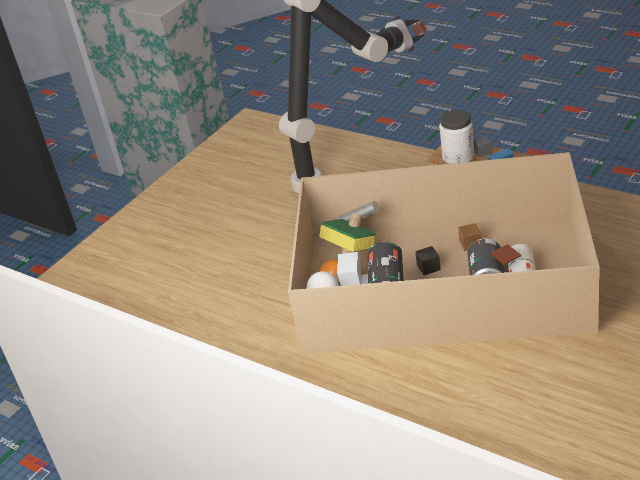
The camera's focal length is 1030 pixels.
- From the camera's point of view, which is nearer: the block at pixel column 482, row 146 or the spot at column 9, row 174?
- The block at pixel column 482, row 146
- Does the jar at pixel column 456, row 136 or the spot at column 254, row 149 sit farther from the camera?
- The spot at column 254, row 149
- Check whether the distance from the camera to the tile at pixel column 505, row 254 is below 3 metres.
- Yep
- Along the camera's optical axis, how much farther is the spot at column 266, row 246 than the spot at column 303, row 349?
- About 0.32 metres
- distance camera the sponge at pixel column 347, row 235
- About 2.25 metres
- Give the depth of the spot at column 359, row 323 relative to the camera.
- About 2.08 metres
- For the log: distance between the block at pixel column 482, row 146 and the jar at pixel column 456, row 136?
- About 0.09 metres
